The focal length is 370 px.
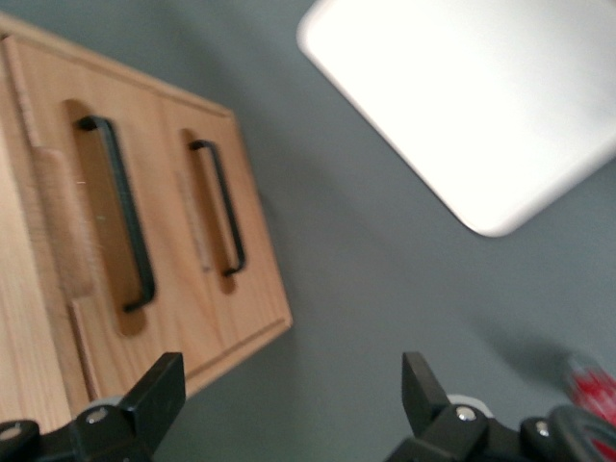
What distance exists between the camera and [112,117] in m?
0.35

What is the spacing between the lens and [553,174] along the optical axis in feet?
1.36

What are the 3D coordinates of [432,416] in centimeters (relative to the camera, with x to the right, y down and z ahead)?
(3.4, 5.2, 10.3)

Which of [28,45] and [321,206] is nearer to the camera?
[28,45]

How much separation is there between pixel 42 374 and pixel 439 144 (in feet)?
1.47

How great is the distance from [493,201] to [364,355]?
0.27 m

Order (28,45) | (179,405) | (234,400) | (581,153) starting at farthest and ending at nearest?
1. (234,400)
2. (581,153)
3. (28,45)
4. (179,405)

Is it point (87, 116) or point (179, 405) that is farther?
point (87, 116)

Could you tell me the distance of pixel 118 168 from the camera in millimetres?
315

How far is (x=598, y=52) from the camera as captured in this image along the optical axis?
0.39 metres

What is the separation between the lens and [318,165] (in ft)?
1.71

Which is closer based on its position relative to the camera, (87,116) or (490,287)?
(87,116)

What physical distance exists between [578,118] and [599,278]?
0.583ft

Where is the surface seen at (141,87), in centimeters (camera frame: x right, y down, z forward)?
(-18.3, -15.5, 39.3)

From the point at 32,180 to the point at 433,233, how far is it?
16.28 inches

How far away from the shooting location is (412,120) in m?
0.47

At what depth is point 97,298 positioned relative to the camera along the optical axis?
0.29 m

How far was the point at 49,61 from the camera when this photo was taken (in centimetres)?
30.5

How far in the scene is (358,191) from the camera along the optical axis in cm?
50.3

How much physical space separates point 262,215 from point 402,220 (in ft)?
0.68

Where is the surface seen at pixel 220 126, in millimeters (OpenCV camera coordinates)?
(-128, -147, 517)

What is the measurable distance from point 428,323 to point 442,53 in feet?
1.11

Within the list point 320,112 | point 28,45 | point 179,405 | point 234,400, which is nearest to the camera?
point 179,405
